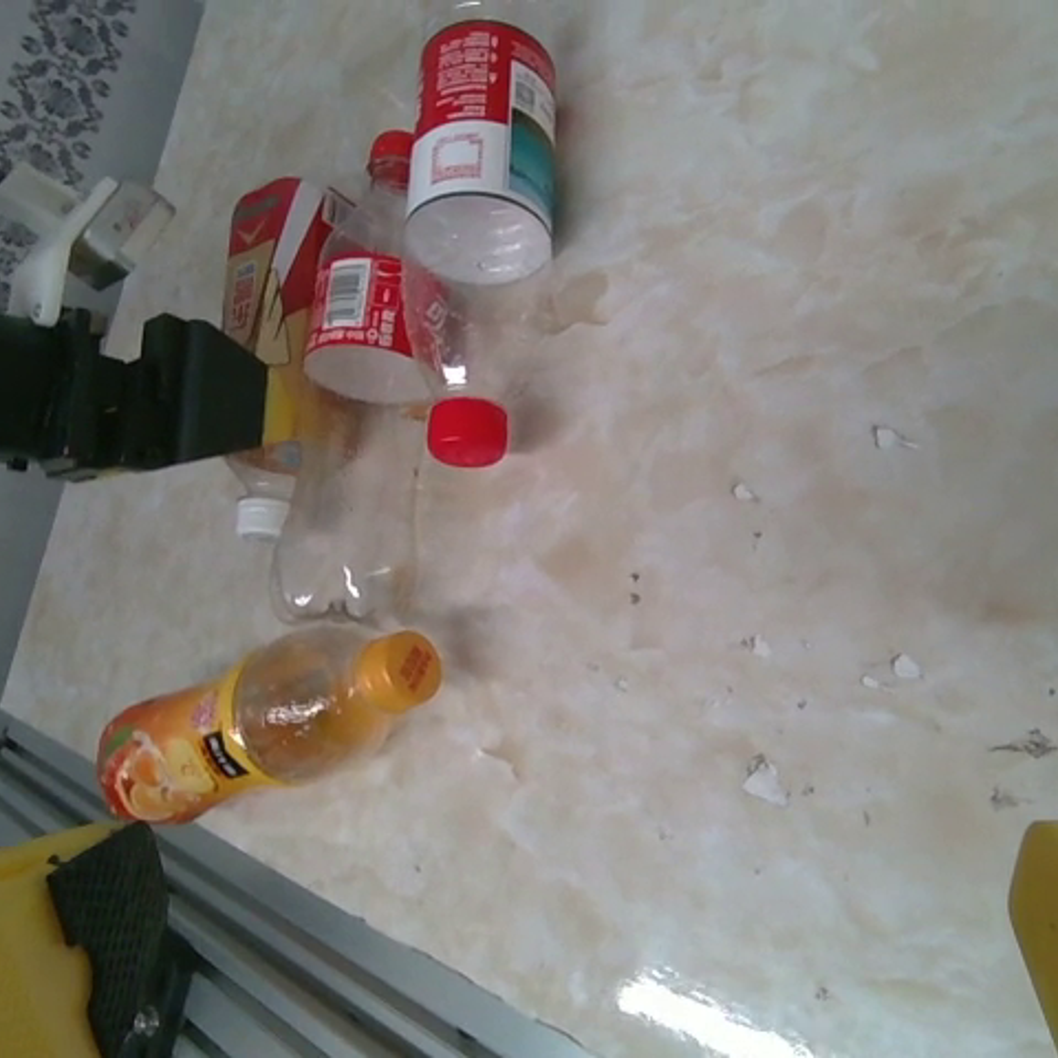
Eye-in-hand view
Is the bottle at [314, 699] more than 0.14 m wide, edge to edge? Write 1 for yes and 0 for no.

0

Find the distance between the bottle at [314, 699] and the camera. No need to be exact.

35 cm

